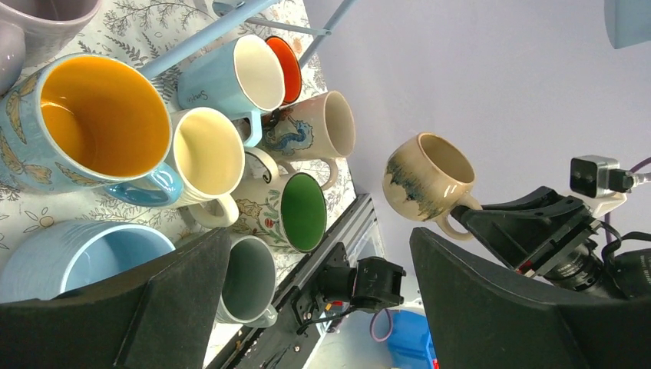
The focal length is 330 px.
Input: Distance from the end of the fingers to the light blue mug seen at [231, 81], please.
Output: Approximately 9.6 inches.
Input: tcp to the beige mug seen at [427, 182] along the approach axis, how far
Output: 6.1 inches ahead.
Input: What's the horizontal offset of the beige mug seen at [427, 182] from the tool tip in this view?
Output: Best guess: 4.4 inches right.
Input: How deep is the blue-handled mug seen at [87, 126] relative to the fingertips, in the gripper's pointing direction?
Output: It's 5.8 inches.
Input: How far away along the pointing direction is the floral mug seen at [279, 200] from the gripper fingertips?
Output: Still 5.9 inches.
